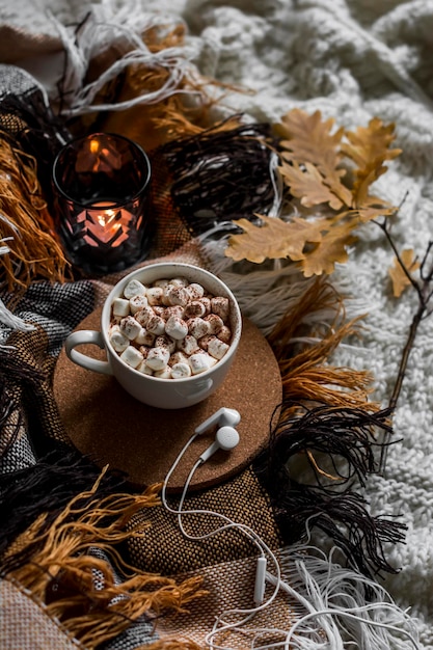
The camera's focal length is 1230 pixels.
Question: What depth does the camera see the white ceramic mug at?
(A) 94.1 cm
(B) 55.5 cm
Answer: (A) 94.1 cm

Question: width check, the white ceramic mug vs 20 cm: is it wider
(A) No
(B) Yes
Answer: (A) No

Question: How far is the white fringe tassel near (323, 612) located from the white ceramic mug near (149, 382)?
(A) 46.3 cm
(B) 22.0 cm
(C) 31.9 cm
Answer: (B) 22.0 cm

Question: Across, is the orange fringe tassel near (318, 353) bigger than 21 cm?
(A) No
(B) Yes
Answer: (A) No

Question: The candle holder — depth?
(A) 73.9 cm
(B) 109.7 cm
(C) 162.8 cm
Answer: (B) 109.7 cm

